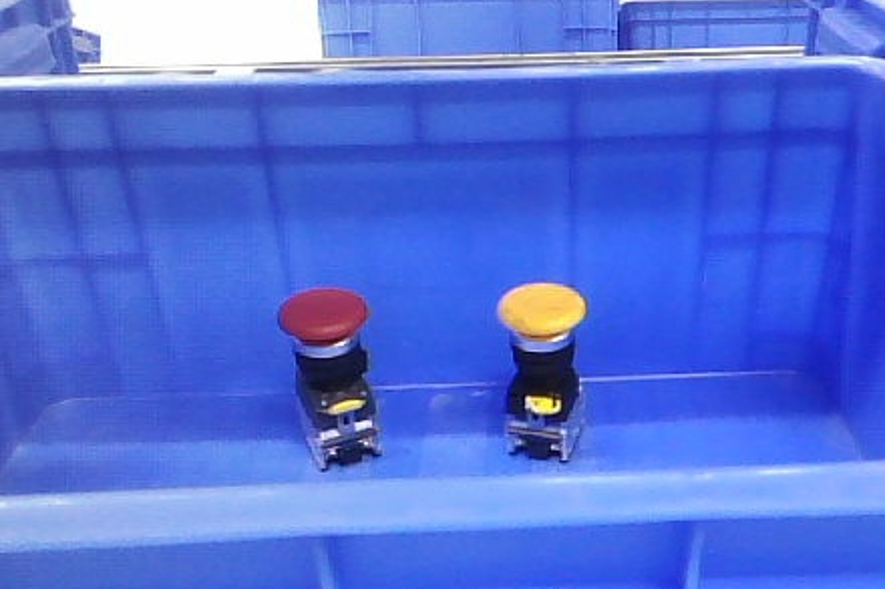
Moving from the red button at x=320, y=316 to the yellow button at x=544, y=310, does the horizontal pixel coordinate increase?

yes

Tap the red button at x=320, y=316 on its right side, camera view. Does the red button at x=320, y=316 end up farther or closer, relative to the yellow button at x=544, y=310?

farther

